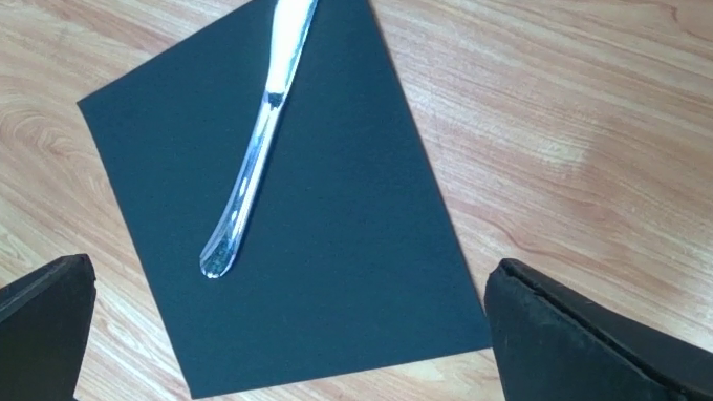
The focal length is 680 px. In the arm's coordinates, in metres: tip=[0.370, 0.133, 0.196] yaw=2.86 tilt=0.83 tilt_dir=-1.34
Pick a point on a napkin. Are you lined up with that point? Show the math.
Napkin: at (344, 228)
Spot straight below the gripper: (481, 165)
Error right in the picture ≈ -0.069 m
Error up in the picture ≈ -0.036 m
Picture right, in the arm's axes = (cos(yaw), sin(yaw)) = (cos(2.86), sin(2.86)) = (-0.961, 0.278)
Picture up, in the arm's axes = (-sin(yaw), cos(yaw)) = (-0.278, -0.961)
Move = error right * picture right + error up * picture up = -0.069 * (-0.961, 0.278) + (-0.036) * (-0.278, -0.961) = (0.076, 0.015) m
New position = tip + move = (0.370, 0.133) + (0.076, 0.015) = (0.446, 0.148) m
Distance to move = sqrt(0.076^2 + 0.015^2) = 0.077 m
Lined up (within 0.02 m)? 0.077 >= 0.02, so no
